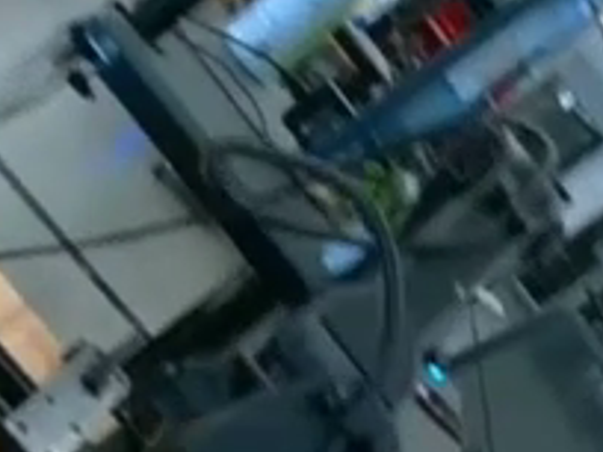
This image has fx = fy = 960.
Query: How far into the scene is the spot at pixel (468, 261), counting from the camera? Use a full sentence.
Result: The spot at pixel (468, 261) is at a depth of 49 cm.
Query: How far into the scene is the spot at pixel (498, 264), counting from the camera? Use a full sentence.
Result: The spot at pixel (498, 264) is at a depth of 50 cm.
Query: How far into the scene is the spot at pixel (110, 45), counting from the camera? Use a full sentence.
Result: The spot at pixel (110, 45) is at a depth of 113 cm.
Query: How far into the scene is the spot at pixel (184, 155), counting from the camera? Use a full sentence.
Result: The spot at pixel (184, 155) is at a depth of 113 cm.
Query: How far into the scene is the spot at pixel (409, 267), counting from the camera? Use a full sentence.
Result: The spot at pixel (409, 267) is at a depth of 48 cm.
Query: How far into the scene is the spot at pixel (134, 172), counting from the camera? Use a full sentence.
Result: The spot at pixel (134, 172) is at a depth of 383 cm.
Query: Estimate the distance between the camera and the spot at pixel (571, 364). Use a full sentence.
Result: The spot at pixel (571, 364) has a depth from the camera of 215 cm.
